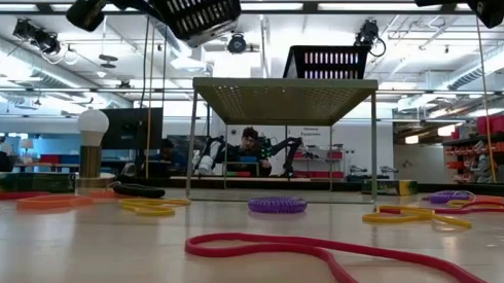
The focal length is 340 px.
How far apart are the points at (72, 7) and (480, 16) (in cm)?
51.9
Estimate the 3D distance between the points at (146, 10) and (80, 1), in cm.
7.9
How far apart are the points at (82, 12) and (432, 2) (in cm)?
42.2
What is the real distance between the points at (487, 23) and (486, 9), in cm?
1.8
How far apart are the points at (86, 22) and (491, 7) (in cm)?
52.7
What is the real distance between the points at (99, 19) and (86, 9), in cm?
5.6
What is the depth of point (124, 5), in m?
0.470
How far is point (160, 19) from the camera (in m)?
0.454
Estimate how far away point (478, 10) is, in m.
0.430
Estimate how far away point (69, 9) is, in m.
0.428
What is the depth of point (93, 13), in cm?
45.3
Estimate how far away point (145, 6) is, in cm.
44.3
